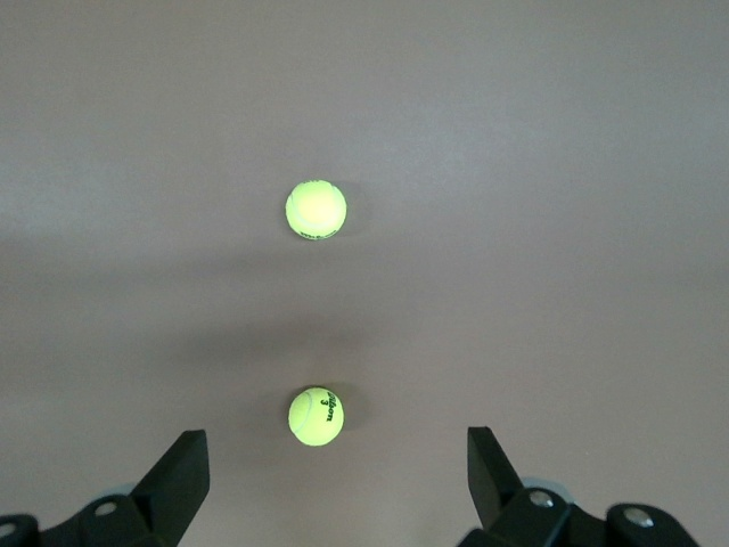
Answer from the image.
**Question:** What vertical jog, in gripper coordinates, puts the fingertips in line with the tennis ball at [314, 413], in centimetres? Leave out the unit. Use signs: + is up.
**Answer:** -14.2

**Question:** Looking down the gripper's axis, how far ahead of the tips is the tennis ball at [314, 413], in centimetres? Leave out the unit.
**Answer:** 34.0

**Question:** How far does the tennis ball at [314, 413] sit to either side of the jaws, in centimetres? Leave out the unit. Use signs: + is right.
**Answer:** -4.7

